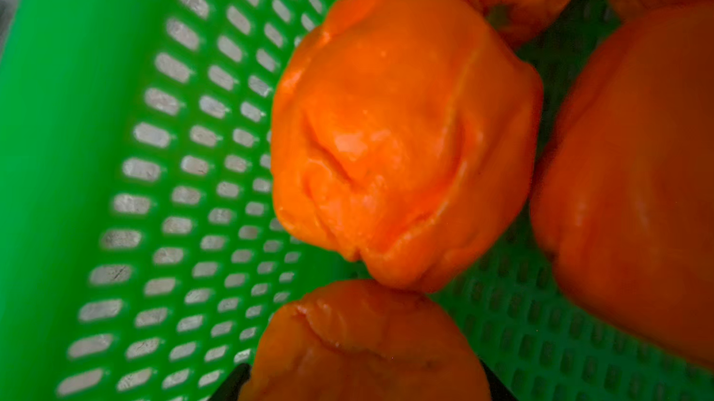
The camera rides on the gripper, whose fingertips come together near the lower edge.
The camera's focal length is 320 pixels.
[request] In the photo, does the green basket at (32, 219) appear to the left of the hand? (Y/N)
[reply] Y.
